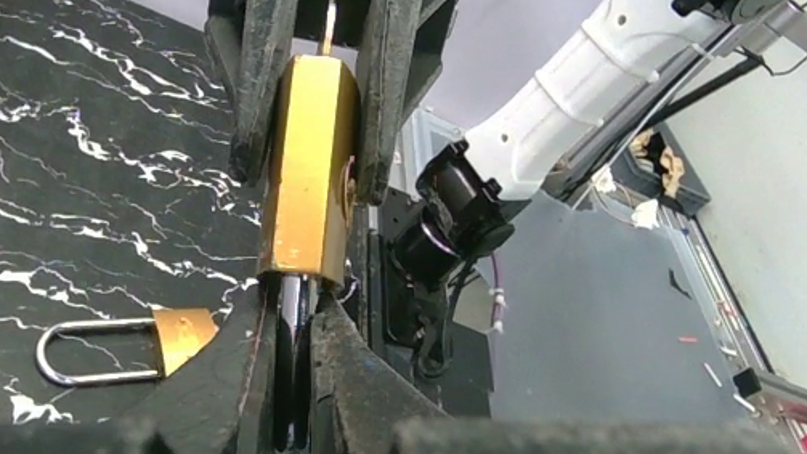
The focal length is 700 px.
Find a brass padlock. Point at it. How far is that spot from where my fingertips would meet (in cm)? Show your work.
Where the fingertips would meet: pixel (290, 296), depth ~ 14.9 cm
Brass padlock: pixel (185, 328), depth ~ 50.3 cm
Ahead = object depth - fingertip depth = 50.3 - 14.9 = 35.4 cm
Right of the fingertips ~ -8.2 cm
Down from the fingertips ~ 6.5 cm
Straight-line distance = sqrt(ahead**2 + right**2 + down**2) = sqrt(35.4**2 + (-8.2)**2 + 6.5**2) = 36.9 cm
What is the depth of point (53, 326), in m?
0.470
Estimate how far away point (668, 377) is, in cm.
76.7
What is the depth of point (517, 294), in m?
0.739
